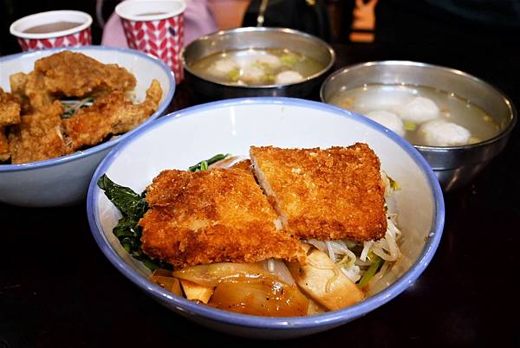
Q1. From the camera, how far is the paper cup located at [53, 36]?
(1) 29.1 centimeters
(2) 97.9 centimeters
(3) 179.5 centimeters
(4) 53.4 centimeters
A1. 4

Q2. How far does the camera sit from the braised vegetable located at [259, 297]?
(1) 33.2 centimeters
(2) 22.9 centimeters
(3) 69.5 centimeters
(4) 48.0 centimeters
A2. 1

